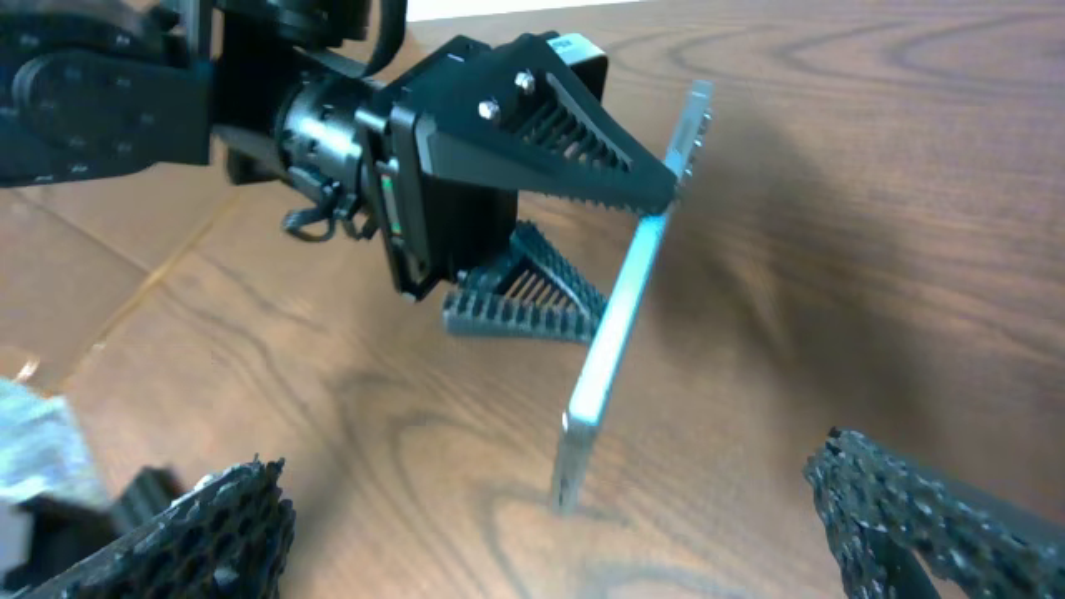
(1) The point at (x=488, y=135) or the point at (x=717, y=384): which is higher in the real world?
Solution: the point at (x=488, y=135)
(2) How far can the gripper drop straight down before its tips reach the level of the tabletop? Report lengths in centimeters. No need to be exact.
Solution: 25 cm
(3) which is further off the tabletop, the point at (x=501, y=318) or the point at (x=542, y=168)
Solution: the point at (x=542, y=168)
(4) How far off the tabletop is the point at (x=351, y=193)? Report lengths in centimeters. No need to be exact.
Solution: 23 cm
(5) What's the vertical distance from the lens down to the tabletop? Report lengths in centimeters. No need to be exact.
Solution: 33 cm
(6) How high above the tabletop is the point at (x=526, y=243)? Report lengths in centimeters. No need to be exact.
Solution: 16 cm
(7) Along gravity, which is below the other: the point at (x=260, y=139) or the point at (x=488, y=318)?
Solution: the point at (x=488, y=318)
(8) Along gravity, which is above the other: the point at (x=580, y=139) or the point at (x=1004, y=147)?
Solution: the point at (x=580, y=139)
